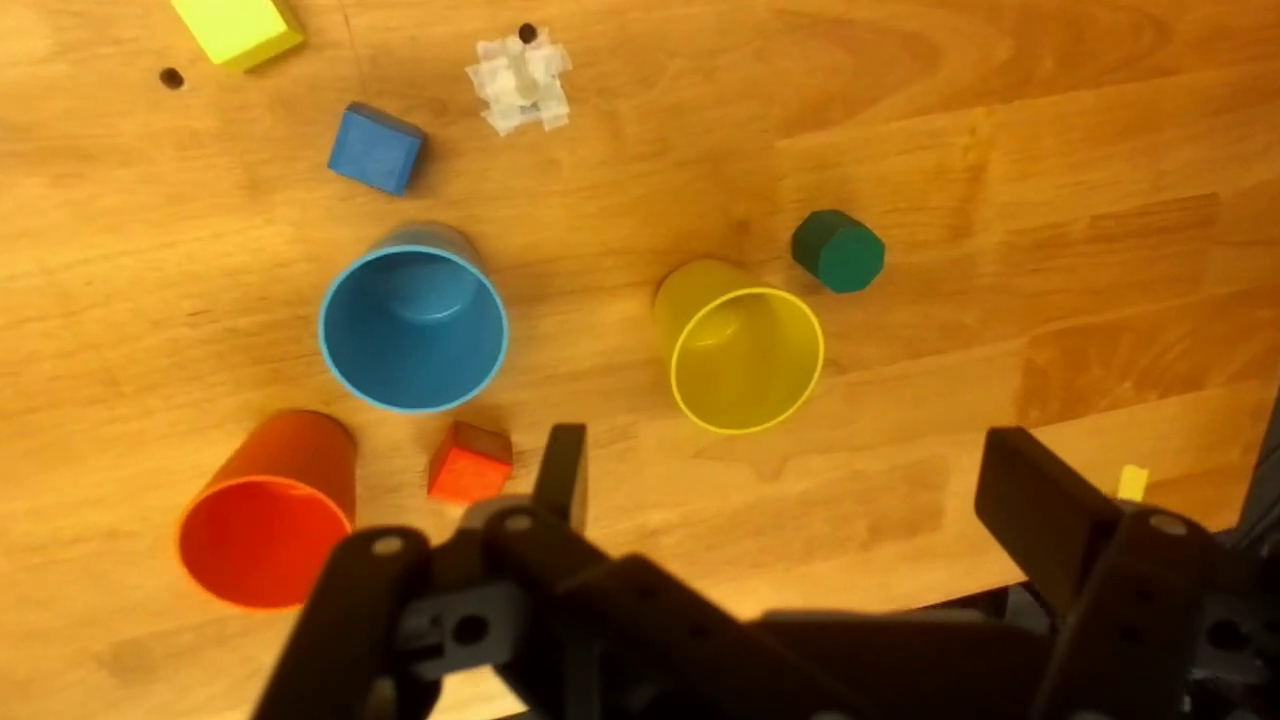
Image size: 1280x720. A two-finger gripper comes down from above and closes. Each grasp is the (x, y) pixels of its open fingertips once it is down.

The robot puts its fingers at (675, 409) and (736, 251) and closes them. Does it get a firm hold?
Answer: Yes

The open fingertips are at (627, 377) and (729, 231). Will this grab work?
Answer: No

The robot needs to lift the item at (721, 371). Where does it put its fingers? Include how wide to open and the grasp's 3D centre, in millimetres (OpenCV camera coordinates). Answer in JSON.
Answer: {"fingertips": [[662, 395], [800, 287]], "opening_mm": 90, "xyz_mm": [46, -11, 379]}

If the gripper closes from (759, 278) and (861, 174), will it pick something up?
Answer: No

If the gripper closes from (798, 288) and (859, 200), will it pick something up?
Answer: No

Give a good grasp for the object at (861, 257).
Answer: [[796, 188], [841, 304]]

